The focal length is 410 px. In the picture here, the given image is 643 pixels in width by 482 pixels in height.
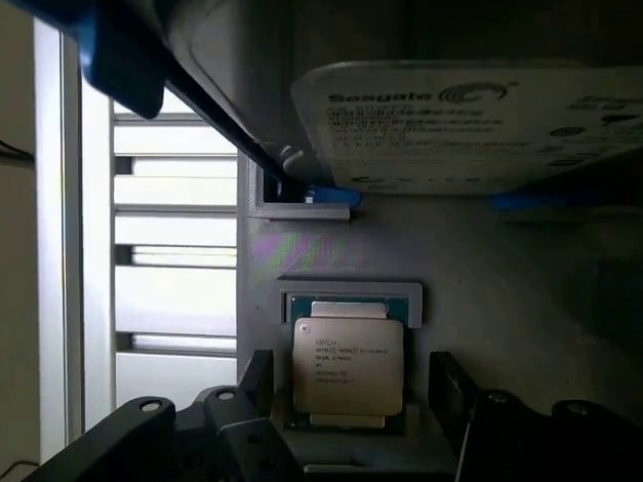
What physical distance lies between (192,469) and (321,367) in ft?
0.208

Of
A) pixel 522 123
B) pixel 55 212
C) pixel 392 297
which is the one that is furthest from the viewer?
pixel 55 212

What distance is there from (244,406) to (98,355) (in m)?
0.114

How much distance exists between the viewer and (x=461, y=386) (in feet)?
0.387

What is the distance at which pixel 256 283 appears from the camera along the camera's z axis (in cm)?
16.5

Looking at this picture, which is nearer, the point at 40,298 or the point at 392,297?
the point at 392,297

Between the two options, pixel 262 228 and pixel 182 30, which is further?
pixel 262 228

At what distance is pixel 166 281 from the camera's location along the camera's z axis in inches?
6.91

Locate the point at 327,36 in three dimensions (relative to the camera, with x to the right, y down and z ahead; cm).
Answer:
(0.1, -1.9, 3.7)

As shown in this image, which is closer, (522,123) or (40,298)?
(522,123)

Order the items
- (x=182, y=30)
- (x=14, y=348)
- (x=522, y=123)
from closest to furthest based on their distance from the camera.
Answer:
(x=182, y=30), (x=522, y=123), (x=14, y=348)

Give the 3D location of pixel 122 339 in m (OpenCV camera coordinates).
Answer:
(-0.089, 0.045, 0.179)

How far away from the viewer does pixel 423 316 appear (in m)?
0.161

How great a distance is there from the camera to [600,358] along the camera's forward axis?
15.6 centimetres

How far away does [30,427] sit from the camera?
1.033 m

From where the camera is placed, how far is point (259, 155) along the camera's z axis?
9.6 cm

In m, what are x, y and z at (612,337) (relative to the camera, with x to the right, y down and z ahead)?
(0.109, 0.036, 0.149)

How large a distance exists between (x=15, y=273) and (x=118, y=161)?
1080 mm

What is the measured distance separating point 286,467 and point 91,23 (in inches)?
2.81

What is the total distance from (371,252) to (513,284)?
5.7cm

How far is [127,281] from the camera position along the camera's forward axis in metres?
0.177

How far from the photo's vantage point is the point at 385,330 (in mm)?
148

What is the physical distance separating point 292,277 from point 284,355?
0.032 metres
